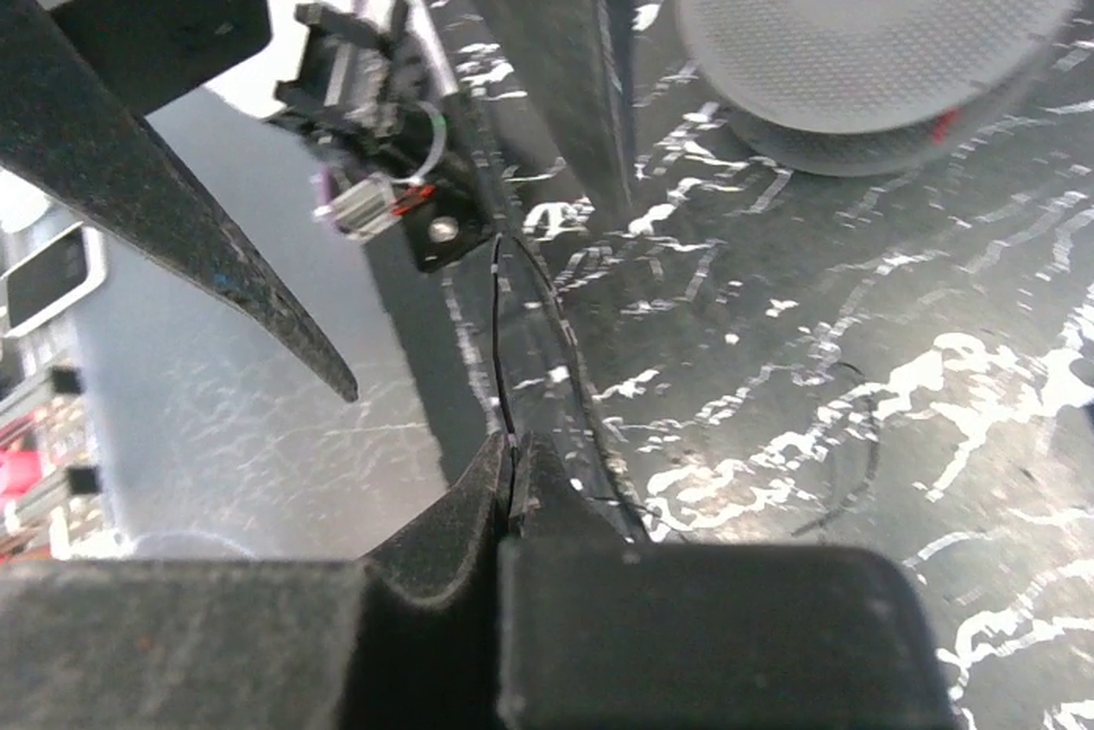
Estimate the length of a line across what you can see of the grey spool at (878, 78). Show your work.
Actual size ≈ 18.1 cm
Edges: (705, 78), (1036, 78)
Size in the image = 1036 - 705 = 331 px
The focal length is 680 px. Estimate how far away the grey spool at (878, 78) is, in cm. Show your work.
Depth = focal length × actual size / size in the image = 680 × 18.1 / 331 = 37.2 cm
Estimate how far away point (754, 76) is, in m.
0.365
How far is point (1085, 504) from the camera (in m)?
0.340
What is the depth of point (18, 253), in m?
0.760
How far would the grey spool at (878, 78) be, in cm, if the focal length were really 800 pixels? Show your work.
Depth = focal length × actual size / size in the image = 800 × 18.1 / 331 = 43.7 cm
